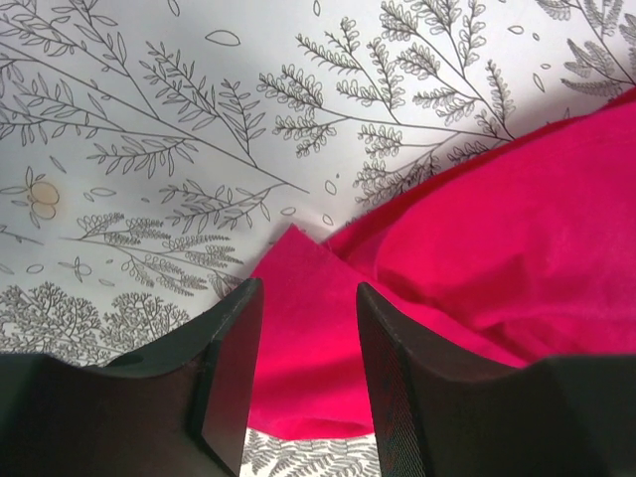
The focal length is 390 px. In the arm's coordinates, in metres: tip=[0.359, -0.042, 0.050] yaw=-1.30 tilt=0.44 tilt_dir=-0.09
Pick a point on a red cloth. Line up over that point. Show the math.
Red cloth: at (507, 253)
Spot straight below the gripper: (297, 255)
Offset right in the picture ≈ 0.103 m
Offset up in the picture ≈ -0.008 m
Picture right, in the arm's axes = (cos(yaw), sin(yaw)) = (cos(-1.30), sin(-1.30)) = (0.267, -0.964)
Picture up, in the arm's axes = (-sin(yaw), cos(yaw)) = (0.964, 0.267)
Move = offset right * picture right + offset up * picture up = 0.103 * (0.267, -0.964) + (-0.008) * (0.964, 0.267) = (0.020, -0.101) m
Target = tip + move = (0.359, -0.042) + (0.020, -0.101) = (0.379, -0.143) m
Length of the move = sqrt(0.020^2 + (-0.101)^2) = 0.103 m
Lined up to begin with (within 0.02 m)? 0.103 >= 0.02, so no
